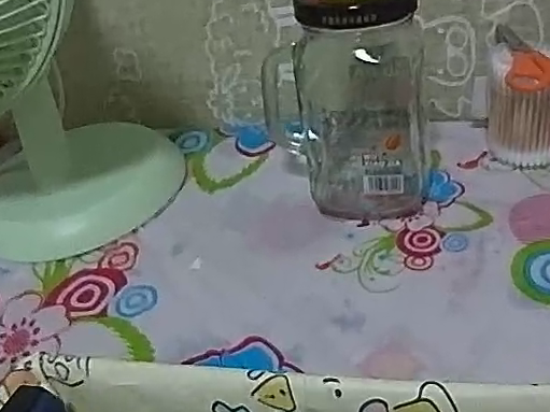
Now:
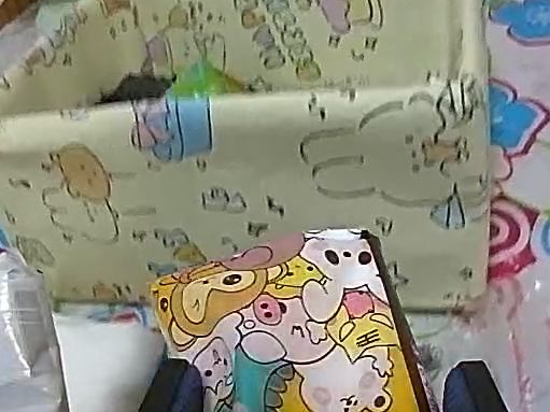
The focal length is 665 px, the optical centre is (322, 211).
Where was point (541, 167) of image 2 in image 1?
out of view
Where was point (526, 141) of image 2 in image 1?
out of view
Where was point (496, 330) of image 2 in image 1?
out of view
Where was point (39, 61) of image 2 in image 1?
out of view
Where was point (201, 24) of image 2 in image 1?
out of view
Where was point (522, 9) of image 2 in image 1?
out of view
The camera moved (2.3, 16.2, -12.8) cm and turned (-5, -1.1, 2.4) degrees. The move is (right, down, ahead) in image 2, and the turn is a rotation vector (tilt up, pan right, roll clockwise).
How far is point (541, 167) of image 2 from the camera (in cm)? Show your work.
Same point in image 1: out of view, so can't triangulate
Depth ≈ 30.8 cm
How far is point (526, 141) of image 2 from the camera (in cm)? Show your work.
Same point in image 1: out of view, so can't triangulate
Depth ≈ 32.5 cm
